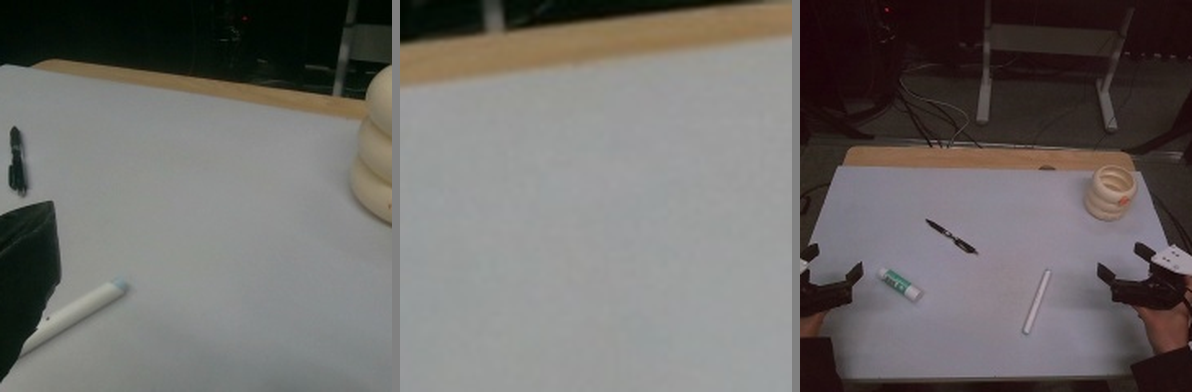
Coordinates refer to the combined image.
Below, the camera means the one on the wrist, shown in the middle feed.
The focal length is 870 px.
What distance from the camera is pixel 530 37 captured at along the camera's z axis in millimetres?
511

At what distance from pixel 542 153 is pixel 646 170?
44 mm

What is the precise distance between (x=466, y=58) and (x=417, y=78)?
34mm

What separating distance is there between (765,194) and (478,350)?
132mm

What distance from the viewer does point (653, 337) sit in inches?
10.56

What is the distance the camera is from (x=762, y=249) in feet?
1.00

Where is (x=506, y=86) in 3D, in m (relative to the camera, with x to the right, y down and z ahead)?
(-0.041, -0.051, 0.418)

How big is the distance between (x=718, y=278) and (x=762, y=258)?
2.0 centimetres

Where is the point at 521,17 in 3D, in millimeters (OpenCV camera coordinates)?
(-165, -409, 2069)

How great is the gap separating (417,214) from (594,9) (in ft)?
6.00

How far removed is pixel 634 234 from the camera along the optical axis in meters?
0.32

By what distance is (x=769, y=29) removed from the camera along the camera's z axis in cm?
52.5

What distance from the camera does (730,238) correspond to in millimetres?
312

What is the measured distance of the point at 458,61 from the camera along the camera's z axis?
0.48 metres

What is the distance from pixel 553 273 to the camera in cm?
29.7

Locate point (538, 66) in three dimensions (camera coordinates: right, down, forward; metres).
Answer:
(-0.030, -0.069, 0.477)

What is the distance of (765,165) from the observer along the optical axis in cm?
35.3
